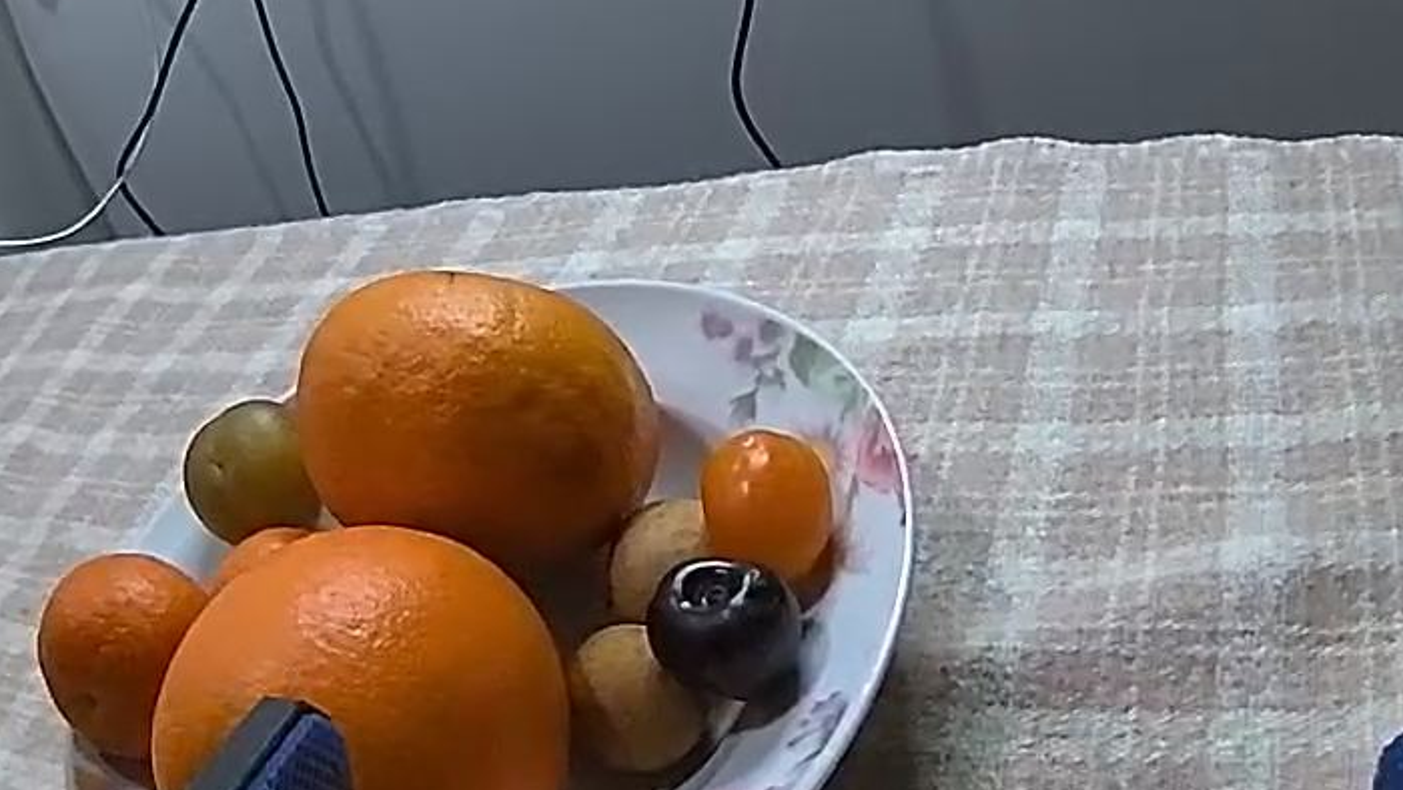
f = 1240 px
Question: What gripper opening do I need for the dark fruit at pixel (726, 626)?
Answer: 2.5 cm.

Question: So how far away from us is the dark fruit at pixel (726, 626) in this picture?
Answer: 18.9 cm.

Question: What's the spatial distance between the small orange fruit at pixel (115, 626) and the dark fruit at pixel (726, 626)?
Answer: 11.5 cm.

